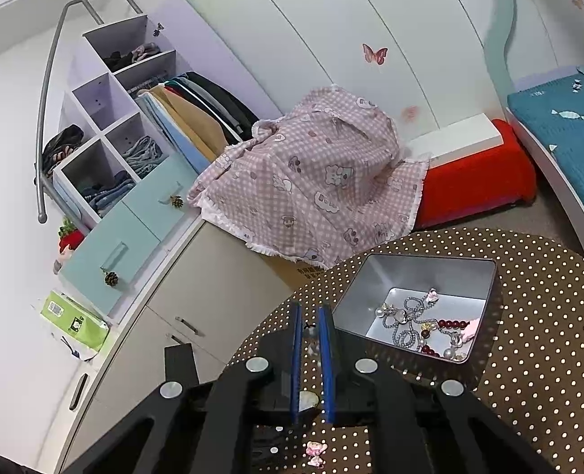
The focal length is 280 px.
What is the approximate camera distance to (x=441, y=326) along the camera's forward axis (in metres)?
0.238

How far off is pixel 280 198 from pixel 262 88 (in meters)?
0.875

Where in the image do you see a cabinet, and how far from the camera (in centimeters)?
[201,290], 100.1 centimeters

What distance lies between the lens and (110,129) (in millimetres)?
934

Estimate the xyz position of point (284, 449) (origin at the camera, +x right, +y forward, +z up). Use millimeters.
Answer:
(-12, 238, -232)

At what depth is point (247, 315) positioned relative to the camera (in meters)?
1.133

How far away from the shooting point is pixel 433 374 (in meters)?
0.190

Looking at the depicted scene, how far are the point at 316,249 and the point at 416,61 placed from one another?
1.016 meters

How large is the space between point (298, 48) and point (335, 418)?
1.510 m

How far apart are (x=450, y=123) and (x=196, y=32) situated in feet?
4.809

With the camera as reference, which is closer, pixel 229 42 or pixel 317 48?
pixel 317 48

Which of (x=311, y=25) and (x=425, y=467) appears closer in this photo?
(x=425, y=467)

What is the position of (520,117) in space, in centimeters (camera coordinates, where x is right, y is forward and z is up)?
(95.3, 78.9, 52.0)

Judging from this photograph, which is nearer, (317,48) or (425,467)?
(425,467)

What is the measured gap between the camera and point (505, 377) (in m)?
0.158

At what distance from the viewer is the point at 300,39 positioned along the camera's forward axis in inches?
45.12

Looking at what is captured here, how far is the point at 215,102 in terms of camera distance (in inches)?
50.10

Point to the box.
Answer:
(480, 268)

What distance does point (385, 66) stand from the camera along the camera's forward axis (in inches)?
43.73
